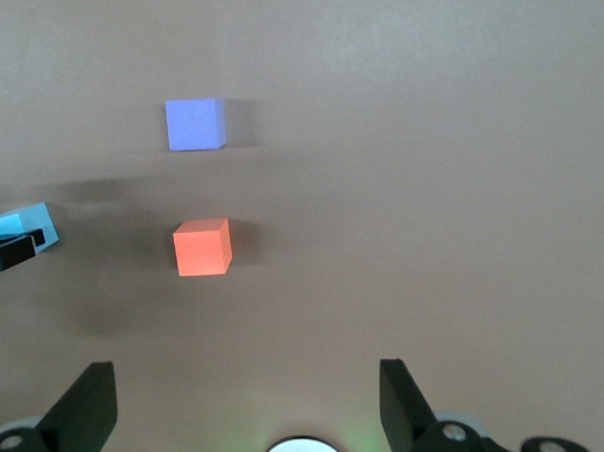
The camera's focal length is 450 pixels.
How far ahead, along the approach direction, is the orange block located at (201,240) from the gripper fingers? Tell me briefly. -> 41.9 centimetres in the pointing direction.
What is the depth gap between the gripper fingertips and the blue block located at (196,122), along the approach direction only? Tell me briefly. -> It's 39.3 centimetres.
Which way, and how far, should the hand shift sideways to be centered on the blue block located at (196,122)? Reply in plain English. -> 8.3 centimetres left to line up with the blue block located at (196,122).
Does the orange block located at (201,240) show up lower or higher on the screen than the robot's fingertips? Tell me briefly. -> The orange block located at (201,240) is higher in the frame.
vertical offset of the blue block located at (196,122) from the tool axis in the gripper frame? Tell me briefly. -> 11.4 centimetres up.
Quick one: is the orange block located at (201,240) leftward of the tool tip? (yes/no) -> Yes
